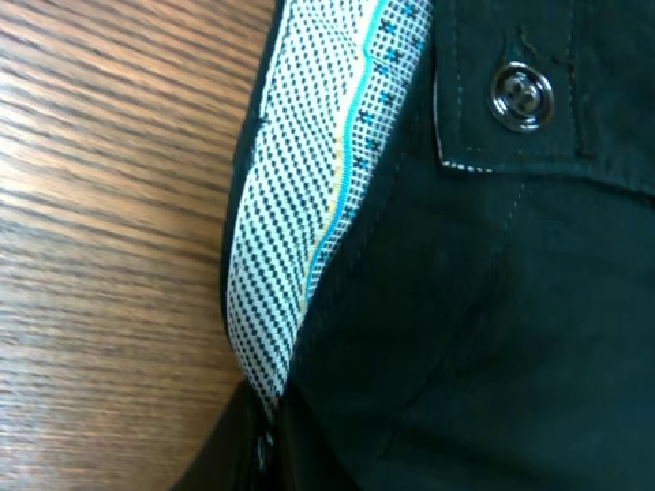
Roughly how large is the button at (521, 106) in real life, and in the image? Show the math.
Real size: about 1.6 cm
Endpoints: (521, 63), (521, 131)
Size in pixels = 131 - 63 = 68 px
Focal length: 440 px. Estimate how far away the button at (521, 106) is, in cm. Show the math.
Distance from the camera = focal length * real size / size in pixels = 440 * 1.6 / 68 = 10.4 cm
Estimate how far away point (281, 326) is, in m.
0.091
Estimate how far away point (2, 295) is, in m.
0.087
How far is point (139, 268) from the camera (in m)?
0.093
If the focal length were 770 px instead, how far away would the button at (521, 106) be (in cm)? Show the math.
Distance from the camera = focal length * real size / size in pixels = 770 * 1.6 / 68 = 18.1 cm
